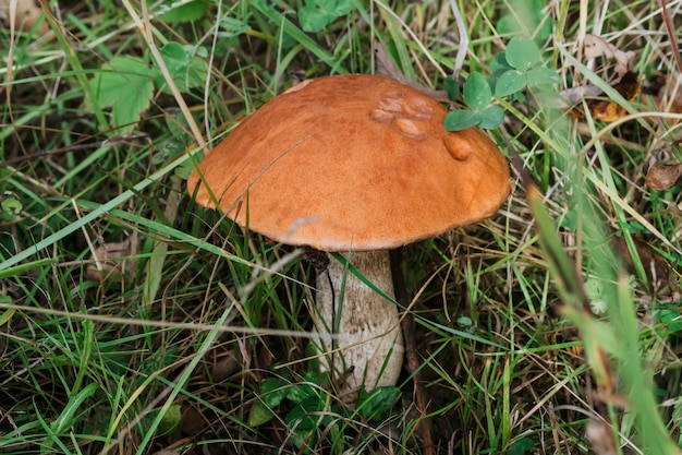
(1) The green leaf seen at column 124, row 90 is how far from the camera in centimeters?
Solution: about 44.2 cm
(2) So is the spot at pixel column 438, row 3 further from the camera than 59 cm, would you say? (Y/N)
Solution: N
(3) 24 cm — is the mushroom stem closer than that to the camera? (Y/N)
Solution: N
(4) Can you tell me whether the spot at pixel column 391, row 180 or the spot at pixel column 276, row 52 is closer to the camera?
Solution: the spot at pixel column 391, row 180
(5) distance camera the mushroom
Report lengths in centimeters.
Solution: about 31.4 cm
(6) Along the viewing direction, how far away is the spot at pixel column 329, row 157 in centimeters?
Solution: about 32.1 cm
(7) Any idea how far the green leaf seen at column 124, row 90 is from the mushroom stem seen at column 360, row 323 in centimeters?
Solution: about 16.2 cm
